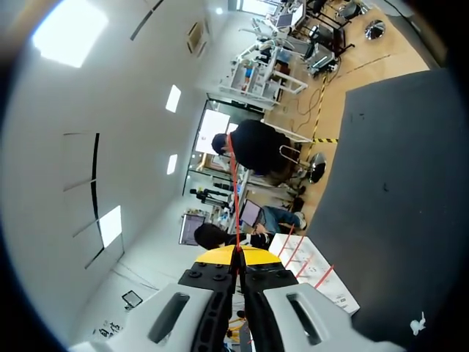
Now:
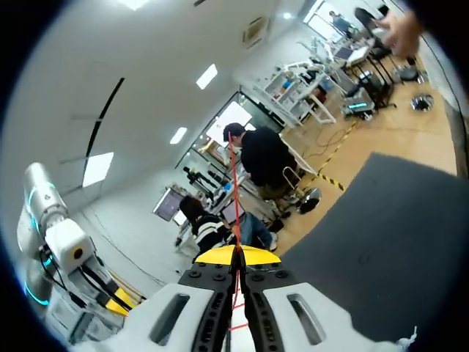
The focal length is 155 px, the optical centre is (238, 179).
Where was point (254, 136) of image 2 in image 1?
[240, 133]
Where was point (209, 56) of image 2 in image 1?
[167, 78]
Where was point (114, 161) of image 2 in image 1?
[124, 213]
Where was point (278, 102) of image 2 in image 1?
[248, 92]
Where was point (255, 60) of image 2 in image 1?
[209, 64]
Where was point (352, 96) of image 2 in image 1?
[310, 55]
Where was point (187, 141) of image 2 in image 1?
[183, 165]
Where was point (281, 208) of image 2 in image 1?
[295, 186]
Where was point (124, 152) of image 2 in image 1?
[129, 200]
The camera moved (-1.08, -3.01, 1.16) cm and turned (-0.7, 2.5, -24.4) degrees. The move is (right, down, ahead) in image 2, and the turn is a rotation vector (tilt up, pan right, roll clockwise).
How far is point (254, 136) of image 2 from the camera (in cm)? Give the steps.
Match in image 1: (240, 133)
Lens distortion: small
Without the rotation = (240, 133) rotated by (0.7, -2.5, 24.4) degrees = (253, 135)
Parallax in x = 253 − 254 = -1 px, too small to triangulate
Depth ≈ 130.3 cm
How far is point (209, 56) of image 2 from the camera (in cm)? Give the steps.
Match in image 1: (167, 78)
Lens distortion: too large to triangulate
Depth ≈ 228.8 cm
